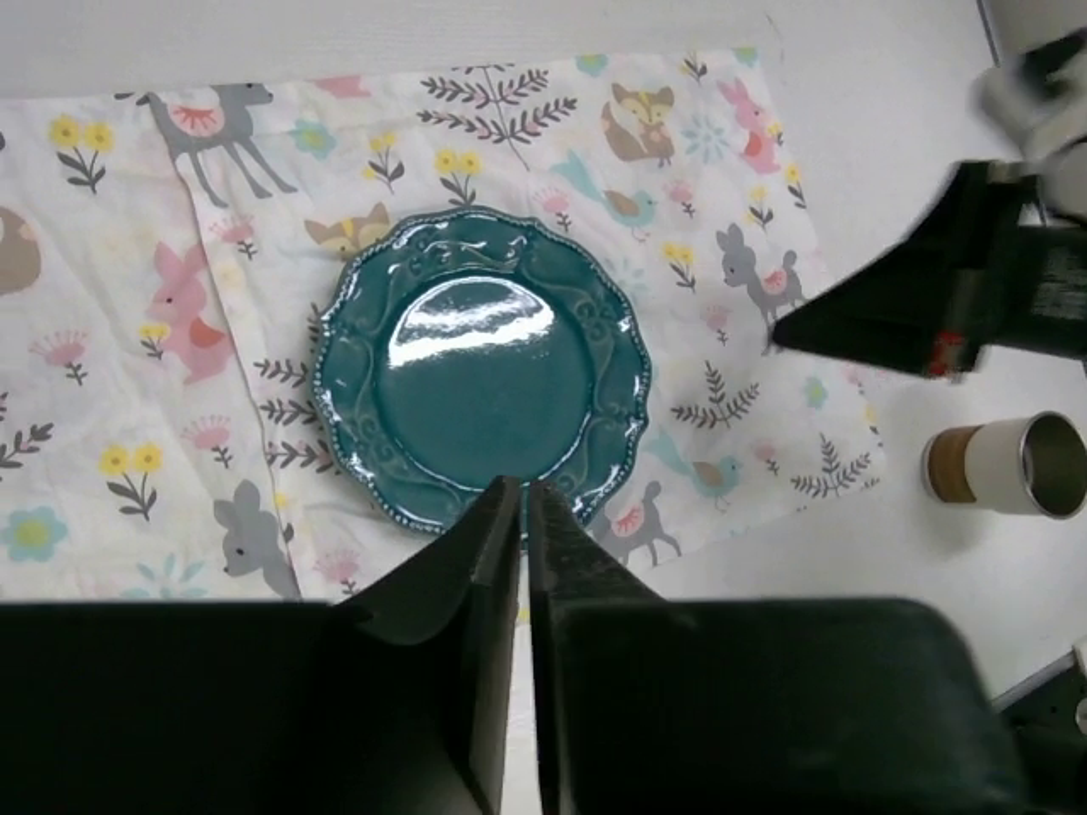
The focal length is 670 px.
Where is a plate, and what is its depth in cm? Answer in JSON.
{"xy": [481, 352], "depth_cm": 40.3}
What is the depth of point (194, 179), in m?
0.359
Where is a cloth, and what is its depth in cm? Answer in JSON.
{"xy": [182, 224], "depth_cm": 35.4}
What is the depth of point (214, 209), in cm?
36.0
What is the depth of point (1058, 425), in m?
0.478
